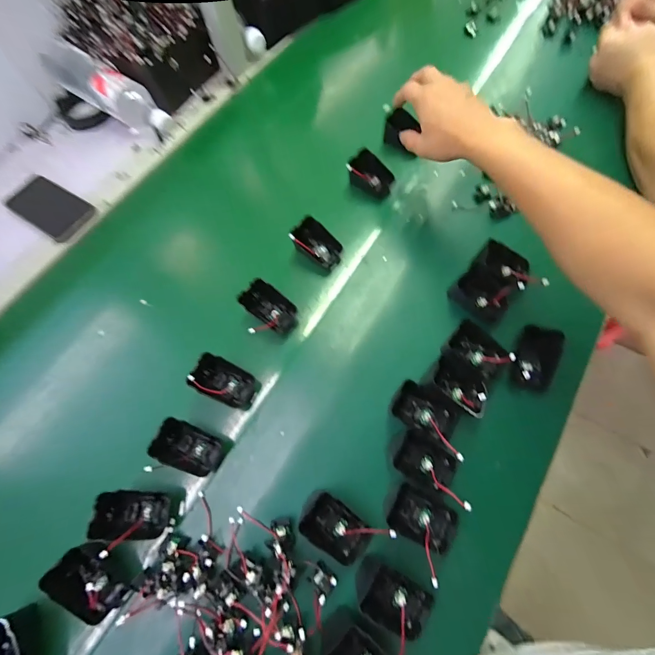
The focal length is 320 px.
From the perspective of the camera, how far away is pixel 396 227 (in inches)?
19.62

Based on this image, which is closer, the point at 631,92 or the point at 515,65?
the point at 631,92

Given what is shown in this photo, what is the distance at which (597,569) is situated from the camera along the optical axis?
850mm

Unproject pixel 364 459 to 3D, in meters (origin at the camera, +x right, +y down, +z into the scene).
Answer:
(0.049, 0.176, 0.431)

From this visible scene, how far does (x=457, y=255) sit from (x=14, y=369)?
69.0 centimetres

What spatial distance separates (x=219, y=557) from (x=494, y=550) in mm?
273

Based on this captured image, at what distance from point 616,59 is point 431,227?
0.377m

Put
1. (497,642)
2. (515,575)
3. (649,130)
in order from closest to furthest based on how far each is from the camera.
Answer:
(497,642), (649,130), (515,575)

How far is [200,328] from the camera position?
2.464 feet

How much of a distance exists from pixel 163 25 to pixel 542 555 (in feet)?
4.824

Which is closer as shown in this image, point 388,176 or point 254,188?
point 388,176

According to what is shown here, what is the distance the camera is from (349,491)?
1.353 feet

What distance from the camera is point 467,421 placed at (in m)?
0.361

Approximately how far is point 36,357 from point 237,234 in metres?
0.450

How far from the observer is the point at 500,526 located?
324 millimetres

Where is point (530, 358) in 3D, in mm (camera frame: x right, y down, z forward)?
(230, 35, 364)

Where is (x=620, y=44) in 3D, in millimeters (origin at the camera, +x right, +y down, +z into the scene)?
(435, -420, 478)

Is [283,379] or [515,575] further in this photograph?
[515,575]

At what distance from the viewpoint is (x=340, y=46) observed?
74.8 cm

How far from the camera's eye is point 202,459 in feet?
1.167

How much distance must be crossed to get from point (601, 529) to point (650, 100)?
1.030m

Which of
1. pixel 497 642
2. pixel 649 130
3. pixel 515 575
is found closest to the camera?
pixel 497 642

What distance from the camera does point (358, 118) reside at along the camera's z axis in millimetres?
852
